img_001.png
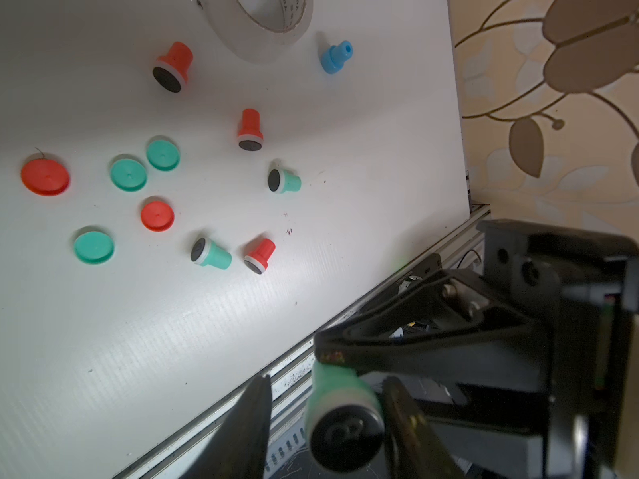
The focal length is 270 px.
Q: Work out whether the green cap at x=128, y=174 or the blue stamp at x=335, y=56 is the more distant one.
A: The blue stamp is farther.
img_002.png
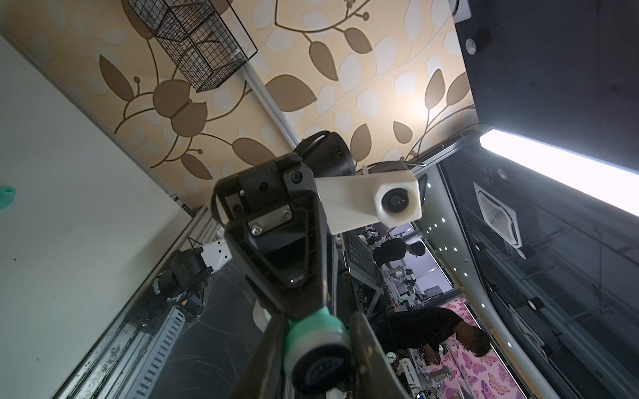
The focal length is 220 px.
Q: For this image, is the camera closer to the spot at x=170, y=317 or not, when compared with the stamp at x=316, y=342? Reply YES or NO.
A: NO.
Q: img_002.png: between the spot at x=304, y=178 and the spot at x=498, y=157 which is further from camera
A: The more distant is the spot at x=498, y=157.
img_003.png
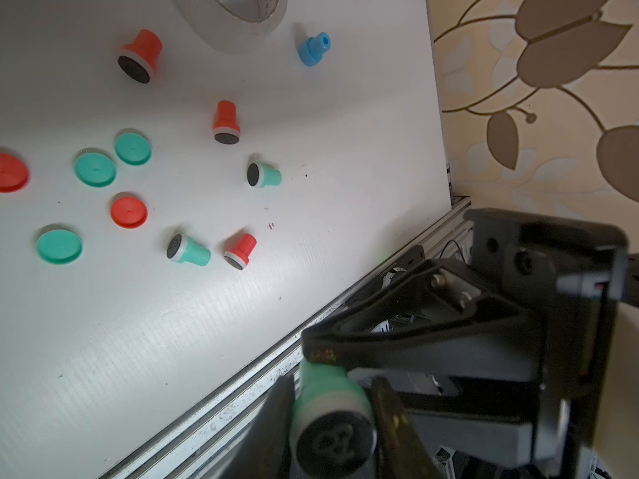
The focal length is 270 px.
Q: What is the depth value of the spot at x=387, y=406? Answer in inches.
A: Its depth is about 3.0 inches.
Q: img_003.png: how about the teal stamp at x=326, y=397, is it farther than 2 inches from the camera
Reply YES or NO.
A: YES.
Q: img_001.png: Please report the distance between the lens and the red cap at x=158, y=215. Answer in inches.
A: About 10.0 inches from the camera.
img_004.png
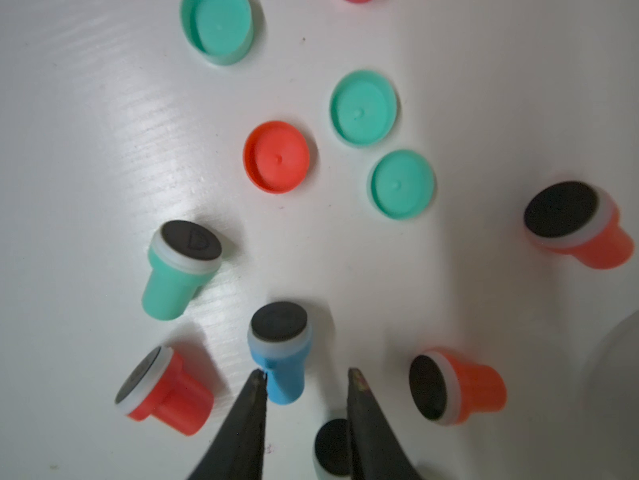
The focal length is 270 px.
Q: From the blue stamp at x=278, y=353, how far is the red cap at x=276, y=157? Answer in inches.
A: About 2.9 inches, straight-line.
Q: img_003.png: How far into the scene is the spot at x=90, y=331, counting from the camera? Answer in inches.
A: Its depth is about 9.6 inches.
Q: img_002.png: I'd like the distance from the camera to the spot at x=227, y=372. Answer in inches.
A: Roughly 22.6 inches.
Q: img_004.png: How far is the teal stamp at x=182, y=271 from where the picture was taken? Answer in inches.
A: Depth: 3.7 inches.
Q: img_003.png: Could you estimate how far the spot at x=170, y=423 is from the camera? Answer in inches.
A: That's 11.5 inches.
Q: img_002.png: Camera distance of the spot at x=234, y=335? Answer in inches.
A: Roughly 25.5 inches.
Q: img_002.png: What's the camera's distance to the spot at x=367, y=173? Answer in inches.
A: Roughly 7.8 inches.
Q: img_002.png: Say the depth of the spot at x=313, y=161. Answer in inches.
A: I'd say 10.2 inches.
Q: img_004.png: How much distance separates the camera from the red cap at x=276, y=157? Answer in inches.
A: It's 4.3 inches away.
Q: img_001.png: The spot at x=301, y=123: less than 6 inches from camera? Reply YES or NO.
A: NO.
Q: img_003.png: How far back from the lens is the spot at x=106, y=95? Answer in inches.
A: Depth: 9.2 inches.
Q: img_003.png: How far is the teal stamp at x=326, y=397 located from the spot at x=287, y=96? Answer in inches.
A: About 12.8 inches.
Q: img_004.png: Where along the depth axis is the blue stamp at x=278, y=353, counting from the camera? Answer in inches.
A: 4.1 inches.
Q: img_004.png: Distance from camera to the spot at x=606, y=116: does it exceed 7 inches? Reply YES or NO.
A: NO.
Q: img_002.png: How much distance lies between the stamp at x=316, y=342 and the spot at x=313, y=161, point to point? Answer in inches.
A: ~7.9 inches
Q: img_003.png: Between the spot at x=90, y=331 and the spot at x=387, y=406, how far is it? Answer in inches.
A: Around 10.9 inches, point to point.
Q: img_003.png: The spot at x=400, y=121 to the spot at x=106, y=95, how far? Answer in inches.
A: It comes to 15.3 inches.
